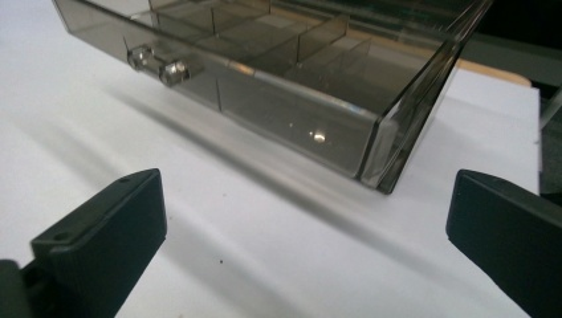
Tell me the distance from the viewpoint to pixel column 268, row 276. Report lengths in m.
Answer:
approximately 0.149 meters
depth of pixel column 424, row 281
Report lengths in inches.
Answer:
approximately 6.0 inches
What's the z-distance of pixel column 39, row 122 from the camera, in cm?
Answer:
approximately 23.0 centimeters
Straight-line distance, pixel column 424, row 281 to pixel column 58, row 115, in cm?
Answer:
approximately 29.3 centimeters
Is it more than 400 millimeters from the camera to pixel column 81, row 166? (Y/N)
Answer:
N
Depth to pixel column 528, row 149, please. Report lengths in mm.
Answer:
approximately 251 millimeters
